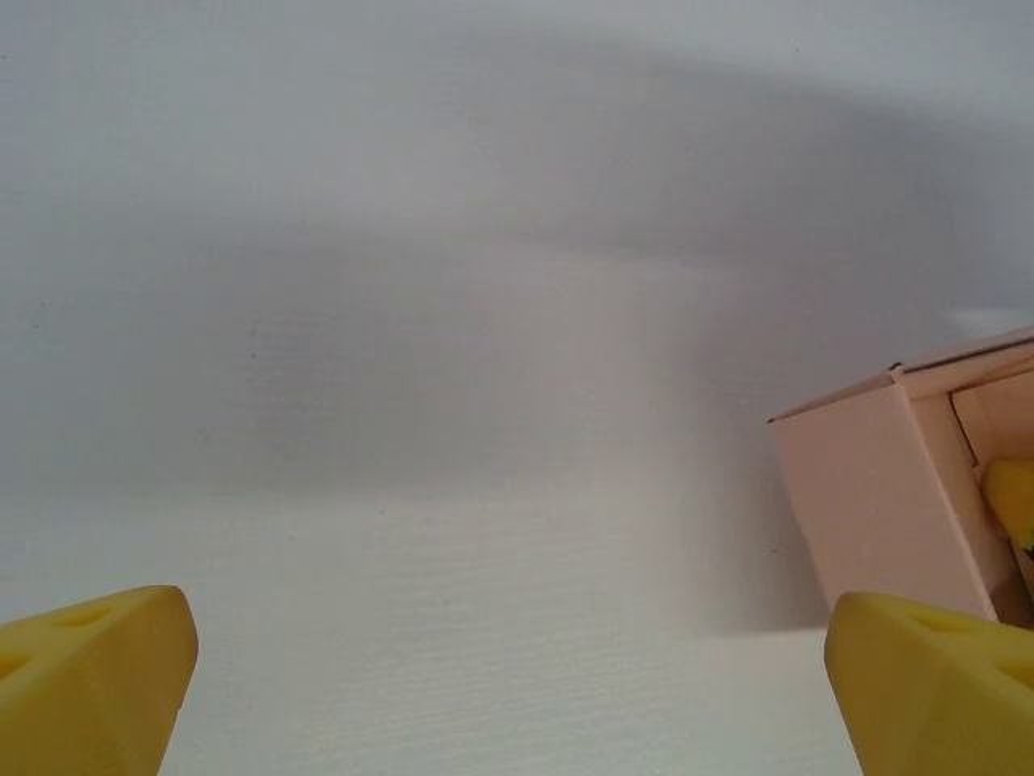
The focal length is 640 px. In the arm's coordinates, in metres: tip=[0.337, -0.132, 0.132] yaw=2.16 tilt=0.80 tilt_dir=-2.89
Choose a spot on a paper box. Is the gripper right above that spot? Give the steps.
Paper box: pixel (881, 493)
Going straight down, the gripper lands at: (404, 597)
Gap right in the image ≈ 0.114 m
Gap up in the image ≈ 0.027 m
Image right, in the arm's axes = (cos(yaw), sin(yaw)) = (cos(2.16), sin(2.16)) = (-0.556, 0.831)
Image up, in the arm's axes = (-sin(yaw), cos(yaw)) = (-0.831, -0.556)
Move = gap right · image right + gap up · image up = 0.114 · (-0.556, 0.831) + 0.027 · (-0.831, -0.556) = (-0.086, 0.080) m
Target = tip + move = (0.337, -0.132) + (-0.086, 0.080) = (0.251, -0.052) m
Distance to move = √((-0.086)² + 0.080²) = 0.117 m
Lined up (within 0.02 m)? 0.117 ≥ 0.02, so no
